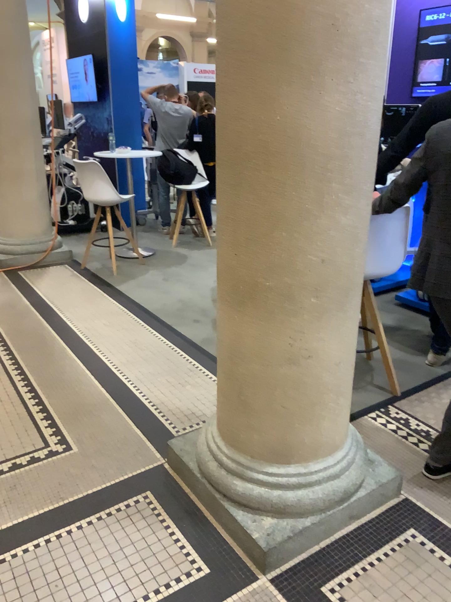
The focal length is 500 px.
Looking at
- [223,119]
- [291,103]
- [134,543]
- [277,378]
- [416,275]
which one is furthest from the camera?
[416,275]

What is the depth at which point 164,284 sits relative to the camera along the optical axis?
463cm

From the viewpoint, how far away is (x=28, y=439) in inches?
97.0

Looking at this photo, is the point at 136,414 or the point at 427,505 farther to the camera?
the point at 136,414

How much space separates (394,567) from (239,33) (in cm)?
181

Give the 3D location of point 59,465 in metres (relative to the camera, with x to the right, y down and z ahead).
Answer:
(-0.76, 0.75, 2.27)

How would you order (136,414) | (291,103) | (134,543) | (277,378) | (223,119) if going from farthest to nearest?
1. (136,414)
2. (134,543)
3. (277,378)
4. (223,119)
5. (291,103)

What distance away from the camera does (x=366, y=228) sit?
1.69m

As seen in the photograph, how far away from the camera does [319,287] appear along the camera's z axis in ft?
5.34

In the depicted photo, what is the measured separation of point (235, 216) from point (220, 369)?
583 mm

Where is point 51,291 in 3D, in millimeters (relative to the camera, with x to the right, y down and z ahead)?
(-1567, -68, 4508)

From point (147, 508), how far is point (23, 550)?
0.47m

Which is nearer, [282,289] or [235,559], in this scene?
[282,289]

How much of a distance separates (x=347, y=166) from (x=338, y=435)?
999 mm

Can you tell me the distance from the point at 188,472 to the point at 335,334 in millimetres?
922

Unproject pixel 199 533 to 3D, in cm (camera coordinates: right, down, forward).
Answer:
(-10, 88, 189)

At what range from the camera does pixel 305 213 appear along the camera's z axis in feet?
5.03

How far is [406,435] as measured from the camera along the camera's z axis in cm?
246

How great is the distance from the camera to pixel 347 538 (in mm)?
1874

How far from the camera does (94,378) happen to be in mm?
3023

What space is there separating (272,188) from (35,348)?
2.49 m

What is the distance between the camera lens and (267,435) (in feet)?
5.98

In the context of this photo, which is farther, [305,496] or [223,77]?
[305,496]
